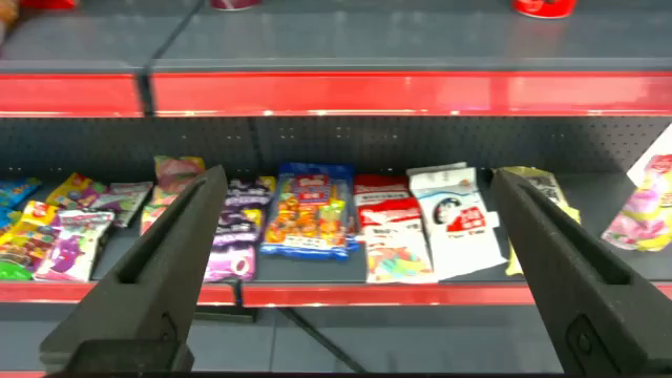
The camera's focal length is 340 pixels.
farther from camera: the spot at pixel <320, 267> or the spot at pixel <466, 61>?
spot at pixel <320, 267>
Distance of the spot at pixel <630, 245> from the lens (centimeters)?
66.6
i need the depth for the spot at pixel <51, 171>
Give it in centimeters.
81.6
